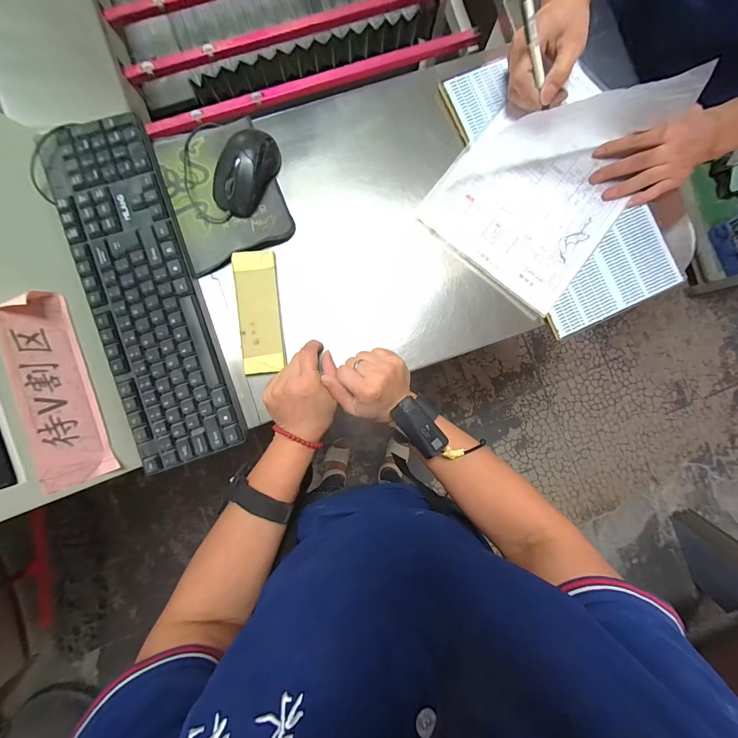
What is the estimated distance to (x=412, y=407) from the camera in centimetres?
35.1

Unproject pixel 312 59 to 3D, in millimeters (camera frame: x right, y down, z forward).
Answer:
(-128, -705, 720)

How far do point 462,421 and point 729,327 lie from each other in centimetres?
130.1

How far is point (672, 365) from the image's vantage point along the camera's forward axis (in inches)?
55.28

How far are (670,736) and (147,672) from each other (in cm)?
32.4

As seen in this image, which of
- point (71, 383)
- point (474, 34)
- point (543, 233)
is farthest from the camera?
point (474, 34)

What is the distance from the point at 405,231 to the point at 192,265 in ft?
0.911

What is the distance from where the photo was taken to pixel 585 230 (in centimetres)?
42.3

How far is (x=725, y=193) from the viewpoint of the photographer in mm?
1305

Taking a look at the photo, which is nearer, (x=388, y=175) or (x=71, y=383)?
(x=71, y=383)

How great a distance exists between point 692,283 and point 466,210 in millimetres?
1584

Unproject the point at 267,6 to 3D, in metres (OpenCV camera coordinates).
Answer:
(-0.221, -0.791, 0.689)

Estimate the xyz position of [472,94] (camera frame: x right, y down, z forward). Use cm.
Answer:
(14.0, -37.1, 42.6)

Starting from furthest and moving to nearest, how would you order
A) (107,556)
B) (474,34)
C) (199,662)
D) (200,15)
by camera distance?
1. (107,556)
2. (200,15)
3. (474,34)
4. (199,662)

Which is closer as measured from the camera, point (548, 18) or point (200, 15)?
point (548, 18)

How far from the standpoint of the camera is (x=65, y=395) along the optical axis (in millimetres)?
333

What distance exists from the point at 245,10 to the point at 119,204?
632mm

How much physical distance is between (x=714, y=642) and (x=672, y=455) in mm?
688

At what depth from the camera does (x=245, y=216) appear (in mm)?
402

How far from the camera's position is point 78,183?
0.382 metres

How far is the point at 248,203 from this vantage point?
15.52 inches

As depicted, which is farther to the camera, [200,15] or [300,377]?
[200,15]

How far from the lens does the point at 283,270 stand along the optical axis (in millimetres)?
412
